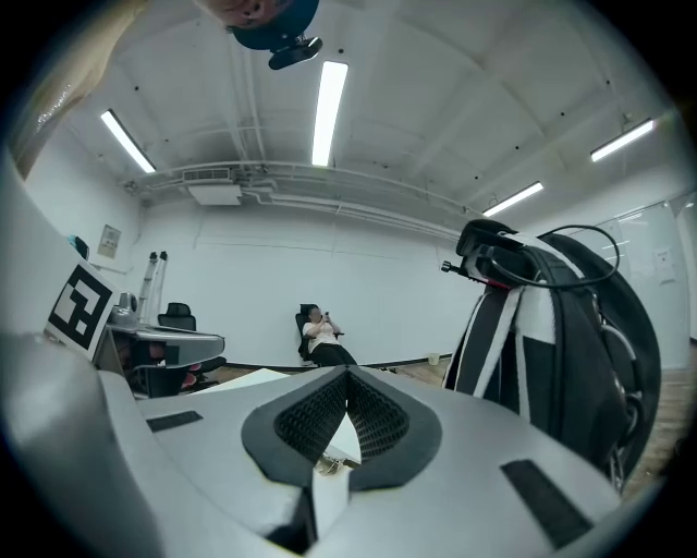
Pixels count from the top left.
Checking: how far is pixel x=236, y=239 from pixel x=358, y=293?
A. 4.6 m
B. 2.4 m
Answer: B
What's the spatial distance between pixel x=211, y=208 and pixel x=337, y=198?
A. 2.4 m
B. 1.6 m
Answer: A
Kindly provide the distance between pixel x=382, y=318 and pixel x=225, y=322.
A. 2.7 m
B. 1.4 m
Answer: A
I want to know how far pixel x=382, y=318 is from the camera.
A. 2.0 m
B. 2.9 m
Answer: B
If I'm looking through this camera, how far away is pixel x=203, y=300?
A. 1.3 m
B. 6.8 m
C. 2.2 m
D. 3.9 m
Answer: C
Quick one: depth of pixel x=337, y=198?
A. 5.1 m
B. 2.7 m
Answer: B
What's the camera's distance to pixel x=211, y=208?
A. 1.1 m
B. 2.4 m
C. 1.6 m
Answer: B
